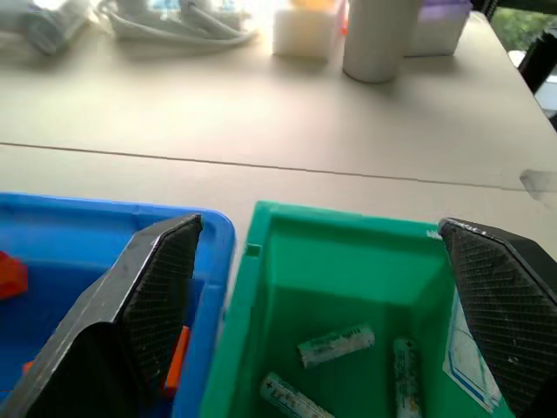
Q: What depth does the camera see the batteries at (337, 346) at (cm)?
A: 21.4cm
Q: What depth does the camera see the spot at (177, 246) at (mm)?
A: 81mm
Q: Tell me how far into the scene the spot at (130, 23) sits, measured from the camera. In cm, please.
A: 45.8cm
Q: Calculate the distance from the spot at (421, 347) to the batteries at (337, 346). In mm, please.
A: 53mm
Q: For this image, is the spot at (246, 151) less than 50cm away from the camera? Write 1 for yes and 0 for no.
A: 1
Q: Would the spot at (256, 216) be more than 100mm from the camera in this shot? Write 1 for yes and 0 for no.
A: 1
